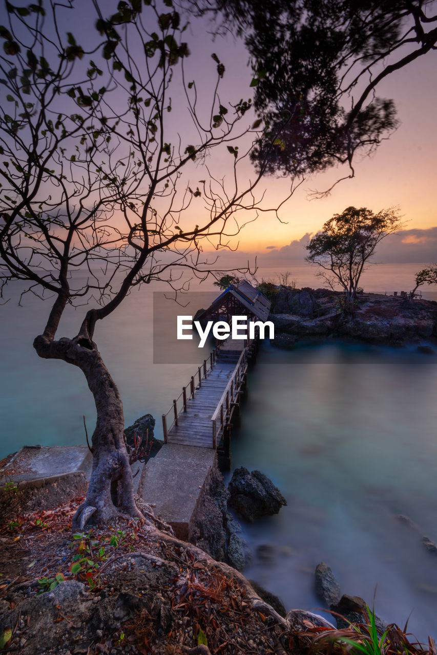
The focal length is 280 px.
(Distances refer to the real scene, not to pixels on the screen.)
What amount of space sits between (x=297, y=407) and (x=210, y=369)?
6390 millimetres

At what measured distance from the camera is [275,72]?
3.46m

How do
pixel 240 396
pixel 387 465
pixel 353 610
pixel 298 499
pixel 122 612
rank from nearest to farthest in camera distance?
pixel 122 612, pixel 353 610, pixel 298 499, pixel 387 465, pixel 240 396

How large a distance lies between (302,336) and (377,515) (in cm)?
2207

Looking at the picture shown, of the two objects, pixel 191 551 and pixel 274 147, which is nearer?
pixel 191 551

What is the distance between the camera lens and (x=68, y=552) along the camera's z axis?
2912 millimetres

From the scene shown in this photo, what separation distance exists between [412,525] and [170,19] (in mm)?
14234

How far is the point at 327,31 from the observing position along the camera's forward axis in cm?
319

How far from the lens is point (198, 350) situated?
97.5ft

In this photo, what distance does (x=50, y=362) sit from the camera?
25.3 m

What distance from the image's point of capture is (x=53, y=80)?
3125 millimetres

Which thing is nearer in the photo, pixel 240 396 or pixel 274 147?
pixel 274 147

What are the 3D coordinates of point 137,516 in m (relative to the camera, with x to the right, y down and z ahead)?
(-1.09, 2.54, 3.78)

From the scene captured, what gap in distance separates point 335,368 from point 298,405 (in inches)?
333

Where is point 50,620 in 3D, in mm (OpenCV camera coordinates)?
(-1247, 2181, 2088)

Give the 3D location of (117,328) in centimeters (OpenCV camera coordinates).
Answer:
(-1397, 11, 3894)

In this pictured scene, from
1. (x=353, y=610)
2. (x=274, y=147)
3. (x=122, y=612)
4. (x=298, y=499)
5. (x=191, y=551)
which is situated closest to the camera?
(x=122, y=612)

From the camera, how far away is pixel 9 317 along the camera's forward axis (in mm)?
45375

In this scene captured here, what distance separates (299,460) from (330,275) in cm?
2742

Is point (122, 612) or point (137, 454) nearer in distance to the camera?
point (122, 612)

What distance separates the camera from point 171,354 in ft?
92.2

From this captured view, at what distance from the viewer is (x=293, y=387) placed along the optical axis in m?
21.2

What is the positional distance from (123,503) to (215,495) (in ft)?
22.0
